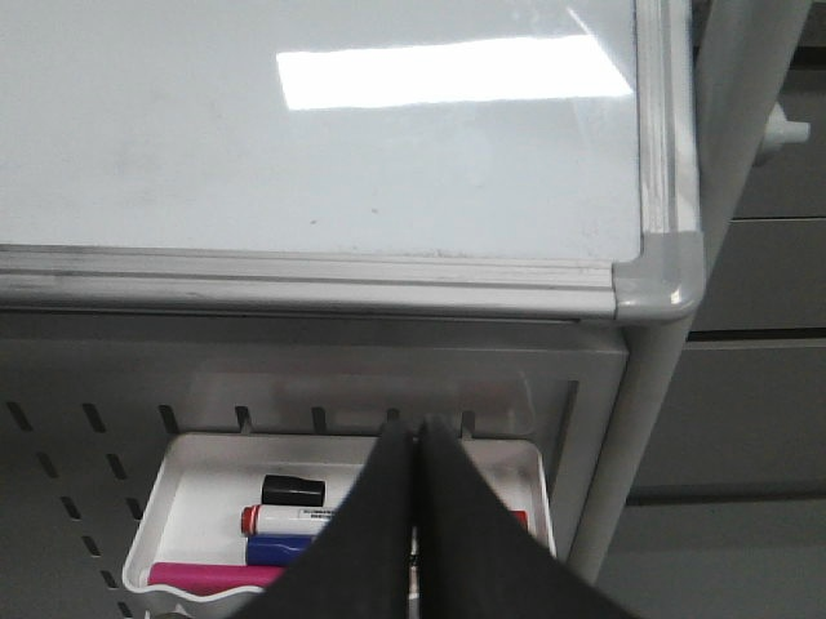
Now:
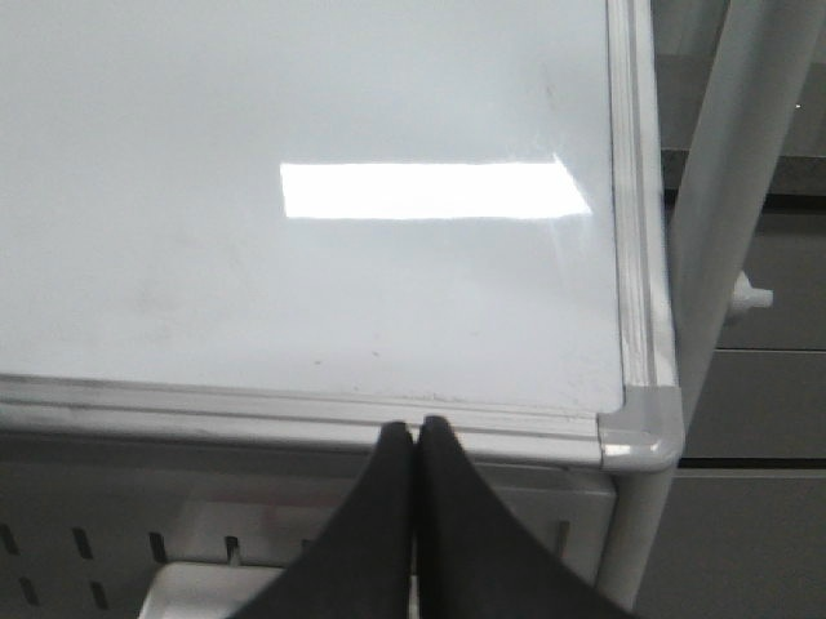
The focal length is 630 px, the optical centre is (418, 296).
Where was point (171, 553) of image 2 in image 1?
[182, 424]
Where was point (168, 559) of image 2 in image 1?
[179, 430]
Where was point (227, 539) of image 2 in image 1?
[237, 409]
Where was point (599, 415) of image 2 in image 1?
[614, 265]
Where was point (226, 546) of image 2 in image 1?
[237, 415]
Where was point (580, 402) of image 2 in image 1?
[594, 253]
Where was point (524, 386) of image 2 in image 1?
[535, 238]
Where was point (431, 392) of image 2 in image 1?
[435, 248]
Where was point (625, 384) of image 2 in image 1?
[643, 232]
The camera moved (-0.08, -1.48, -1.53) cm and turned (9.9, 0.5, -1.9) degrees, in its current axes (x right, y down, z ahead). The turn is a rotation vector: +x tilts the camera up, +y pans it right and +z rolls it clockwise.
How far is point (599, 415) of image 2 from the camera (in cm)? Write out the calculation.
In image 1: (614, 265)
Lens distortion: small
Without the rotation = (614, 265) rotated by (-9.9, -0.5, 1.9) degrees = (609, 381)
Parallax in y = 381 − 415 = -34 px
Pixels from centre = 381 − 296 = 85 px
Depth = (focal length × move down − pixels from centre × move ahead) / parallax = (630 × (-1.48) − 85 × (-1.53)) / (-34) = (-932.4 − (-130.05)) / (-34) = -802.35 / (-34) = 23.6 cm
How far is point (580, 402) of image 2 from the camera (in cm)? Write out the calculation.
In image 1: (594, 253)
Lens distortion: small
Without the rotation = (594, 253) rotated by (-9.9, -0.5, 1.9) degrees = (588, 368)
Parallax in y = 368 − 402 = -34 px
Pixels from centre = 368 − 296 = 72 px
Depth = (focal length × move down − pixels from centre × move ahead) / parallax = (630 × (-1.48) − 72 × (-1.53)) / (-34) = (-932.4 − (-110.16)) / (-34) = -822.24 / (-34) = 24.2 cm
